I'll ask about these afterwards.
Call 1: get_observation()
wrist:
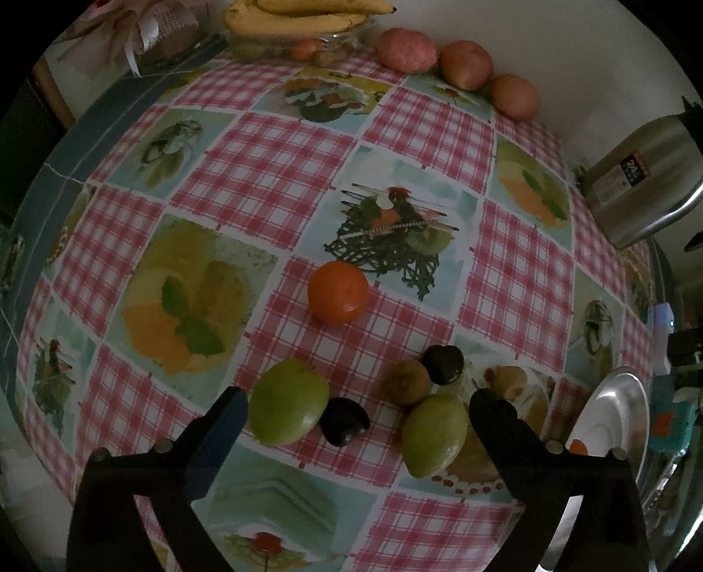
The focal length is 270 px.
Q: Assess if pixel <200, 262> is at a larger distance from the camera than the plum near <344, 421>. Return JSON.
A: {"value": true}
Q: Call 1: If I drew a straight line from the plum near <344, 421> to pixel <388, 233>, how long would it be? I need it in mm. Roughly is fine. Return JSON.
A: {"value_mm": 132}
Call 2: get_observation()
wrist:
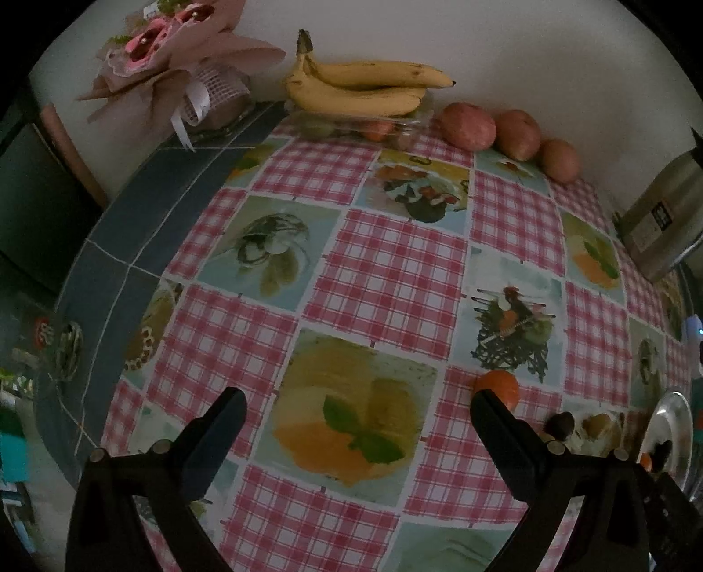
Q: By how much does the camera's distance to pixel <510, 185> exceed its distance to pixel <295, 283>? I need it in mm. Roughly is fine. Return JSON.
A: {"value_mm": 49}
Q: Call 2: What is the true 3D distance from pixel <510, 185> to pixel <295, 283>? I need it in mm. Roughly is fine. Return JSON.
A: {"value_mm": 293}
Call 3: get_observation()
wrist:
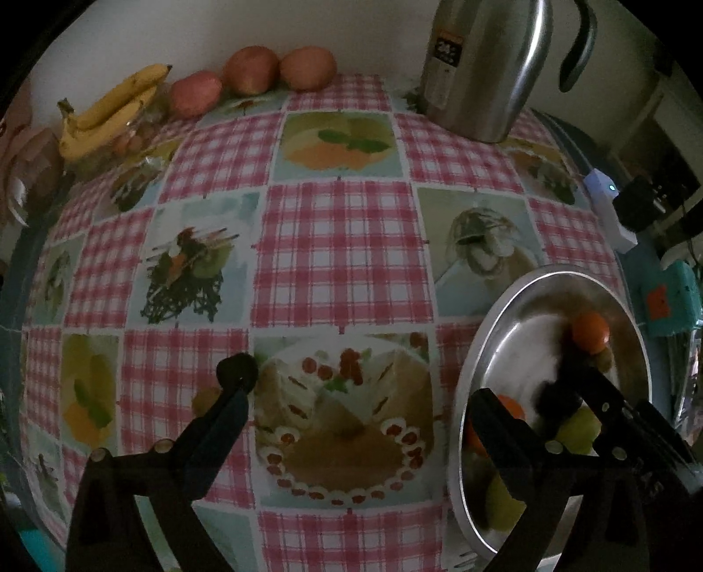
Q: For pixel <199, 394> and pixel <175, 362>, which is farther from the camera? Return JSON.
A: {"value": "pixel <175, 362>"}
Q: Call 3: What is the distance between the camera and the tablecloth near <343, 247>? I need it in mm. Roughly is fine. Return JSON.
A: {"value_mm": 193}
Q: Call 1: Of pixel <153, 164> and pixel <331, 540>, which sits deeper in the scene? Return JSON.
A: {"value": "pixel <153, 164>"}
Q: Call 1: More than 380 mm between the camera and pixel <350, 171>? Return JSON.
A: {"value": false}
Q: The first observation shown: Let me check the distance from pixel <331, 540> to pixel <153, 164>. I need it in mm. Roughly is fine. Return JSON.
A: {"value_mm": 362}
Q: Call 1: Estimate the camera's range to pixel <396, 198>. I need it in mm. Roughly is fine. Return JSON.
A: {"value_mm": 201}
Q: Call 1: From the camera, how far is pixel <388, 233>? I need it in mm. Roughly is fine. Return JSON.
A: {"value_mm": 193}
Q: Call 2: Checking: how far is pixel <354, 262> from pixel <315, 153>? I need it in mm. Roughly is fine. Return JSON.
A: {"value_mm": 176}
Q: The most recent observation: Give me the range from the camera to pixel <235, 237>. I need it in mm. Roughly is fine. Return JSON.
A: {"value_mm": 194}
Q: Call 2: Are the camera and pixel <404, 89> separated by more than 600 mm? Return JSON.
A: {"value": false}
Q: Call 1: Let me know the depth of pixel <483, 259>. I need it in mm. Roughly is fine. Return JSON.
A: {"value_mm": 198}
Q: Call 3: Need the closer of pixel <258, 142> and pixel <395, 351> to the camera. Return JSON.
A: {"value": "pixel <395, 351>"}
